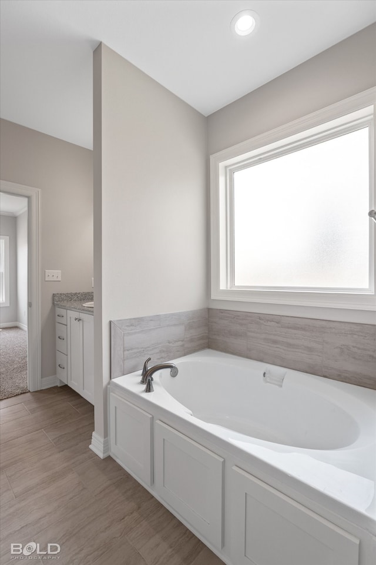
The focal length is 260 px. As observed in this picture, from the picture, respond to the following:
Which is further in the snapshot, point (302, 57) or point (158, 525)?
point (302, 57)

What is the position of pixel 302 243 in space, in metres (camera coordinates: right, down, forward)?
(0.87, -0.30, 1.99)

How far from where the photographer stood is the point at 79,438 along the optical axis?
1924 mm

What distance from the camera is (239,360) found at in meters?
2.11

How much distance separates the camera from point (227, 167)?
2.46 meters

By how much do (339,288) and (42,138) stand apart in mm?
3123

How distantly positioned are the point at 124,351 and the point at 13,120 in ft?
8.12

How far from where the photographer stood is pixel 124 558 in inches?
43.3

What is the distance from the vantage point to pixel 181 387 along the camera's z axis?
191 cm

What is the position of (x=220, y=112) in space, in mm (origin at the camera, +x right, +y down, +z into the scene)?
(289, -1535, 2375)

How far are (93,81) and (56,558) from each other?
2563 millimetres

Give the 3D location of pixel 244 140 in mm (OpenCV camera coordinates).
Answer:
(466, -1180, 2182)

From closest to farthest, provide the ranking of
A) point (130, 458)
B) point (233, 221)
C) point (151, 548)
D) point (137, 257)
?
1. point (151, 548)
2. point (130, 458)
3. point (137, 257)
4. point (233, 221)

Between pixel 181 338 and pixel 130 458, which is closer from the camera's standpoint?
pixel 130 458

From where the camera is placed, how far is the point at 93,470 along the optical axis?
1.60 metres

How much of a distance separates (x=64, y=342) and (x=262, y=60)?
288 centimetres

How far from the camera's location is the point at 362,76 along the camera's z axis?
159 cm

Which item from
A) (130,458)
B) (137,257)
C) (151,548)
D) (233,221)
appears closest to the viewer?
(151,548)

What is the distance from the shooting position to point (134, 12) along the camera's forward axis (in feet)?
4.90

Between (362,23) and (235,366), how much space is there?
2310mm

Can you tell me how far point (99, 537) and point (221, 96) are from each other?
2.98 metres

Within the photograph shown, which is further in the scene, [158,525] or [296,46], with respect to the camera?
[296,46]

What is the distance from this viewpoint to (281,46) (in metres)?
1.71
